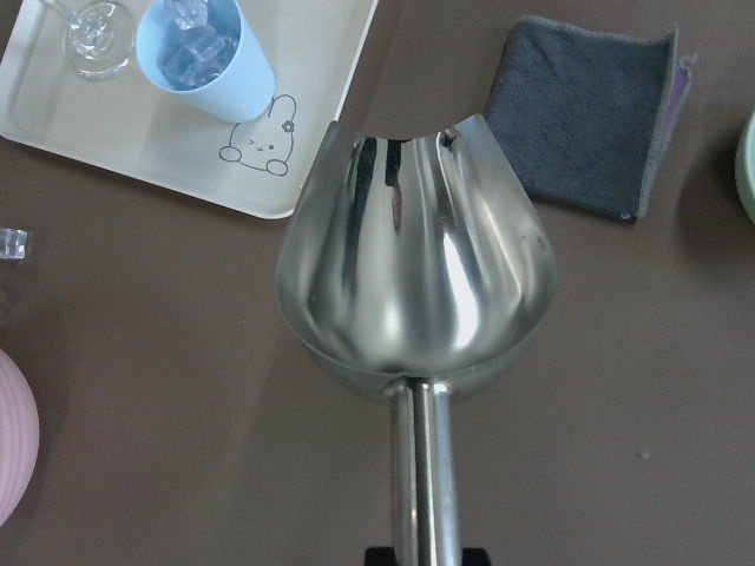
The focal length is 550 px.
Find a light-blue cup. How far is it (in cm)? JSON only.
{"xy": [240, 94], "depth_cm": 37.8}
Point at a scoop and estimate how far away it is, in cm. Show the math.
Pixel: (418, 265)
Edge pixels: (277, 284), (511, 365)
Apparent size = sqrt((511 - 277)^2 + (365 - 284)^2) = 248 px
True size ≈ 8.8 cm
Depth = focal length * true size / apparent size = 550 * 8.8 / 248 = 19.5 cm
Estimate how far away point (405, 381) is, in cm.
18.2
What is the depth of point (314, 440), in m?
0.403
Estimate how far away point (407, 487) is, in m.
0.152
